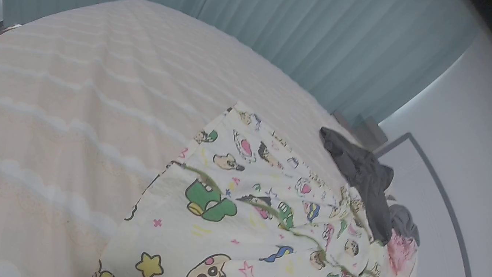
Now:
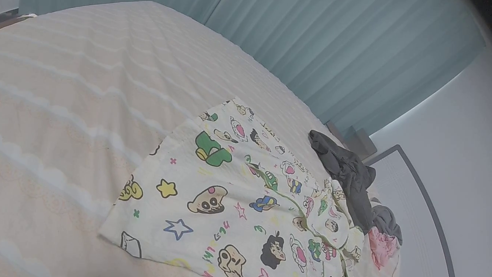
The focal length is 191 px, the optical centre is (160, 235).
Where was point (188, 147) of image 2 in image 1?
[176, 202]
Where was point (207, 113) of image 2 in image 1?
[204, 132]
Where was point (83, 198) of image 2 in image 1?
out of view
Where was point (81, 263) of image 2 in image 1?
out of view
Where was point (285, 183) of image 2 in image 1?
[301, 211]
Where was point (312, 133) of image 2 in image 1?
[323, 131]
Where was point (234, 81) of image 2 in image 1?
[234, 81]
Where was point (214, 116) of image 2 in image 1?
[213, 135]
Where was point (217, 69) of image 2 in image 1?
[214, 69]
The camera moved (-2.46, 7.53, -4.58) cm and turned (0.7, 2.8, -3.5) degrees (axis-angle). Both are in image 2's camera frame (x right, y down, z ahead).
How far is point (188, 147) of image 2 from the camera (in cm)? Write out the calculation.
Match in image 1: (176, 202)
Lens distortion: too large to triangulate
Estimated depth: about 20.4 cm
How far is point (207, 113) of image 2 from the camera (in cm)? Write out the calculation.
Match in image 1: (204, 132)
Lens distortion: too large to triangulate
Estimated depth: about 29.1 cm
